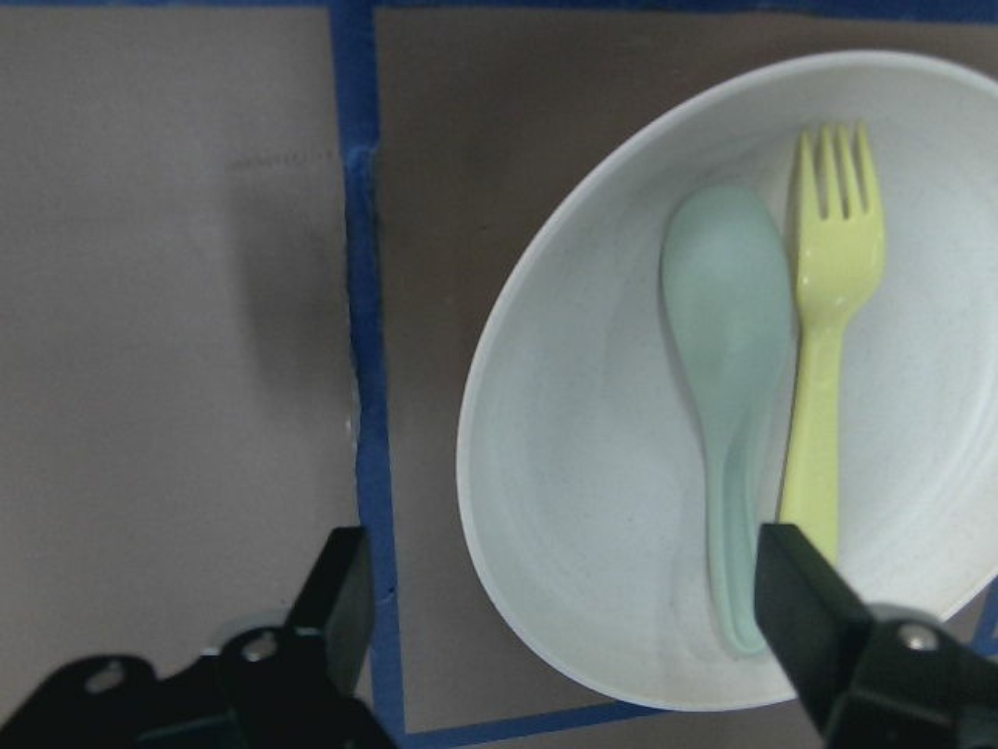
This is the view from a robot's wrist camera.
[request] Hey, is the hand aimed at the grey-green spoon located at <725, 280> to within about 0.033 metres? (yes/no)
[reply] no
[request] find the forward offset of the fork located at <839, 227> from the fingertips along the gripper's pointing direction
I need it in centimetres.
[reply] 5.1
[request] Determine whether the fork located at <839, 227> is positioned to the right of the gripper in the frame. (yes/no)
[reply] yes
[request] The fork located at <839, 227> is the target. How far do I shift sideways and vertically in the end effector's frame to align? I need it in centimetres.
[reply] right by 7.4, up by 6.8
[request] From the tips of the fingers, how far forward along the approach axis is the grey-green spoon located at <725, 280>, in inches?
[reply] 2.0
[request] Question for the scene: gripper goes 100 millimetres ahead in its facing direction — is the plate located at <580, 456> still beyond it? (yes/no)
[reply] no
